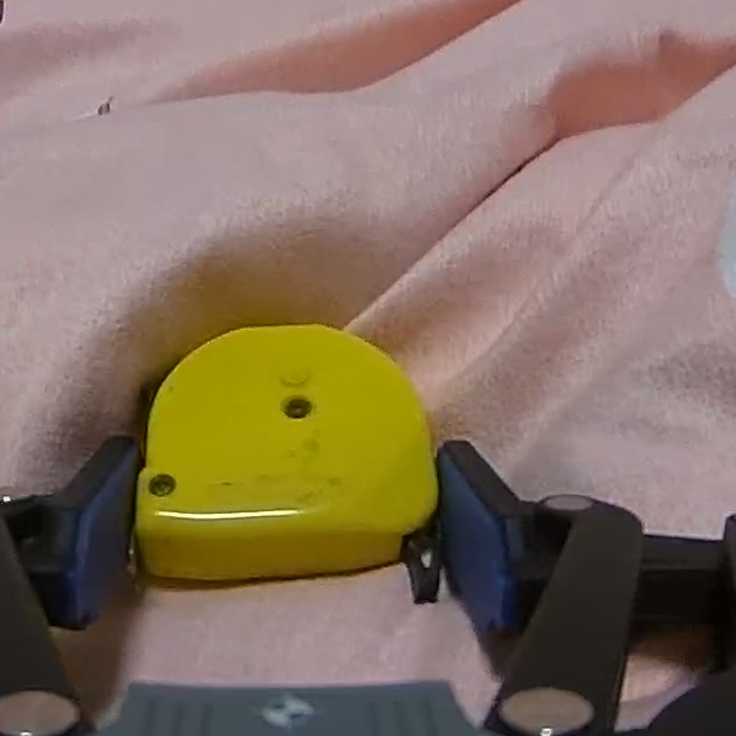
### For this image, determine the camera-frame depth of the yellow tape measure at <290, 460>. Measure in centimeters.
Its depth is about 12 cm.

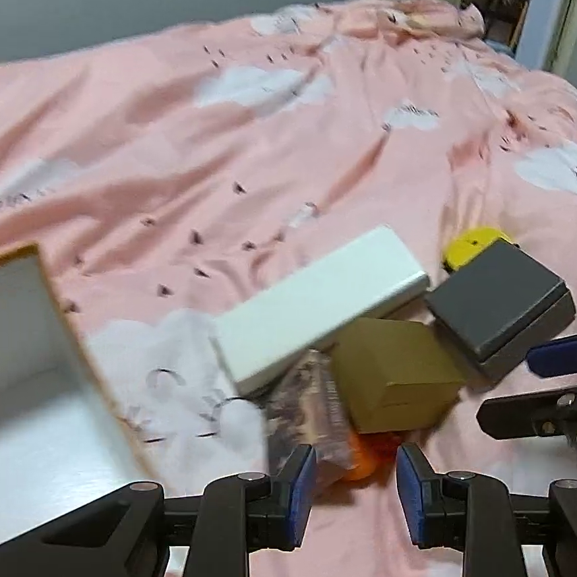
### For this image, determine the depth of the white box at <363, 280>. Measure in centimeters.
Its depth is about 34 cm.

